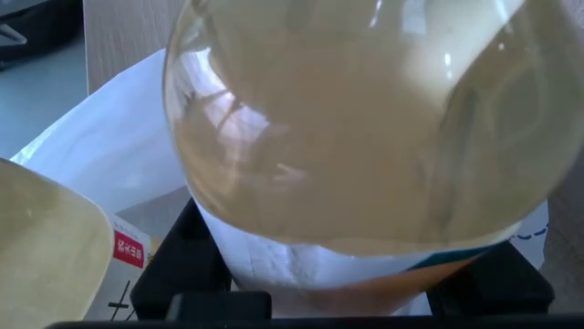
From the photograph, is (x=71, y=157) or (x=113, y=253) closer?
(x=113, y=253)

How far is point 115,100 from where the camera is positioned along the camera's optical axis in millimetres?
181

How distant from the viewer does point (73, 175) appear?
0.169 m

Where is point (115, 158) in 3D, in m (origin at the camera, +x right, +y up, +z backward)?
(-0.109, 0.003, -0.182)

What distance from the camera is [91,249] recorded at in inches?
2.80

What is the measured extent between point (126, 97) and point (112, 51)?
6.46 inches

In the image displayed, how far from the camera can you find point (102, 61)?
0.296 m

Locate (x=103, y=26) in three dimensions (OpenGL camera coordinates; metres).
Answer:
(-0.210, 0.151, -0.327)

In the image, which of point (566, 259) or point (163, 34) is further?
point (163, 34)

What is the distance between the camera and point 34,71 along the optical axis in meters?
1.343

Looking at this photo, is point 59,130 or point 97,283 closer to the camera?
point 97,283

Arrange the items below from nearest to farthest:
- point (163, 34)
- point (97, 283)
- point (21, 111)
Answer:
point (97, 283)
point (163, 34)
point (21, 111)

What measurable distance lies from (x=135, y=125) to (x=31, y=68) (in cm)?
166.1

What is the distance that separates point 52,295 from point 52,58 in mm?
1807

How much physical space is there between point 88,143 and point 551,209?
0.973ft

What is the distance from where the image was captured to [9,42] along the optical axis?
3.873ft

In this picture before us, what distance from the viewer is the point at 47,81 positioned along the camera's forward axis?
1.306 m

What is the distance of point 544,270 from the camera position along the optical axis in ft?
0.568

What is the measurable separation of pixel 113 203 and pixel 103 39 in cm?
21.8

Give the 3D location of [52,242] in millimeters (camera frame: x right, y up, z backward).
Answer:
(-53, -18, -65)

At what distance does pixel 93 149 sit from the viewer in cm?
17.5

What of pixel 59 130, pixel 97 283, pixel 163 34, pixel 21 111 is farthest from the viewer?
pixel 21 111

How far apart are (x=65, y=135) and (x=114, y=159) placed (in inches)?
1.10
